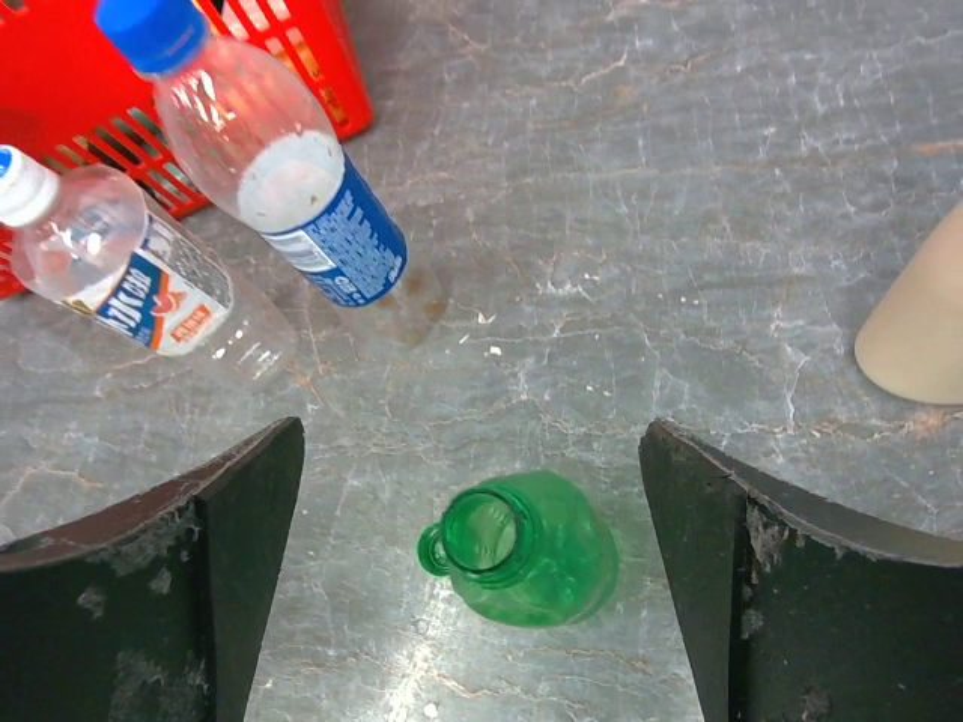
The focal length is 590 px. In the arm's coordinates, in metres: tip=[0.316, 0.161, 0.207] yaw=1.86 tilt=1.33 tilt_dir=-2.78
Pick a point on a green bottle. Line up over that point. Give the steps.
Green bottle: at (527, 552)
Spot straight below the gripper: (576, 540)
Error right in the picture ~ 0.005 m (measured parallel to the ground, though from here the point appears left of the landing spot)
Error up in the picture ~ -0.025 m
Picture right, in the arm's axes = (cos(yaw), sin(yaw)) = (cos(1.86), sin(1.86)) = (-0.285, 0.958)
Picture up, in the arm's axes = (-sin(yaw), cos(yaw)) = (-0.958, -0.285)
Move = error right * picture right + error up * picture up = 0.005 * (-0.285, 0.958) + (-0.025) * (-0.958, -0.285) = (0.023, 0.012) m
New position = tip + move = (0.316, 0.161) + (0.023, 0.012) = (0.339, 0.173) m
Length of the move = sqrt(0.023**2 + 0.012**2) = 0.026 m
Lined up before moving (within 0.02 m)? 0.026 >= 0.02, so no
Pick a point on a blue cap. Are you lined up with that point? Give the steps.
Blue cap: at (155, 33)
Spot straight below the gripper: (576, 540)
Error right in the picture ~ -0.094 m
Error up in the picture ~ 0.132 m
Picture right, in the arm's axes = (cos(yaw), sin(yaw)) = (cos(1.86), sin(1.86)) = (-0.285, 0.958)
Picture up, in the arm's axes = (-sin(yaw), cos(yaw)) = (-0.958, -0.285)
Move = error right * picture right + error up * picture up = -0.094 * (-0.285, 0.958) + 0.132 * (-0.958, -0.285) = (-0.100, -0.128) m
New position = tip + move = (0.316, 0.161) + (-0.100, -0.128) = (0.216, 0.033) m
Length of the move = sqrt((-0.100)**2 + (-0.128)**2) = 0.162 m
Lined up (within 0.02 m)? 0.162 >= 0.02, so no
